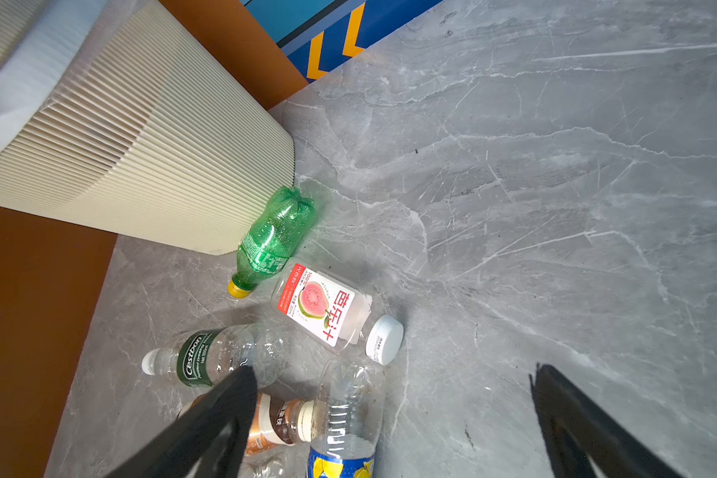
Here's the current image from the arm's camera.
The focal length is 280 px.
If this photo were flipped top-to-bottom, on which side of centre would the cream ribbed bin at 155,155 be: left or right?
Left

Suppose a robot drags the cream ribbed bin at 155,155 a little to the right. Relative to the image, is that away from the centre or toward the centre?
Toward the centre

